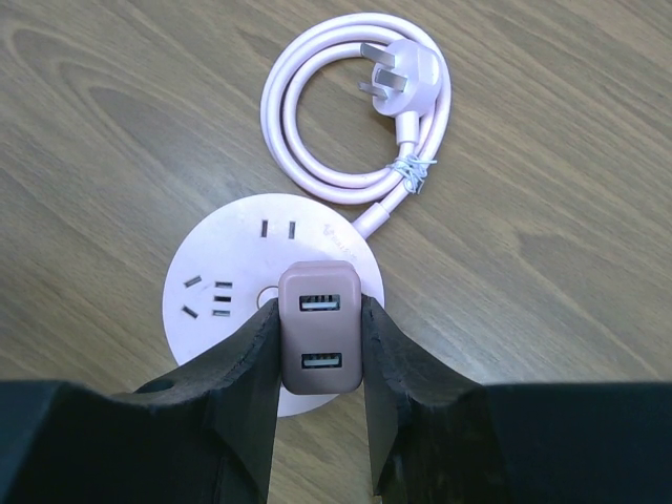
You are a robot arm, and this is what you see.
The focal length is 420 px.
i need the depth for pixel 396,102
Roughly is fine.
Around 8 in
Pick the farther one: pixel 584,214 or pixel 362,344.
Pixel 584,214
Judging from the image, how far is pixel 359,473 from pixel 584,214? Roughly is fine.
Around 7 in
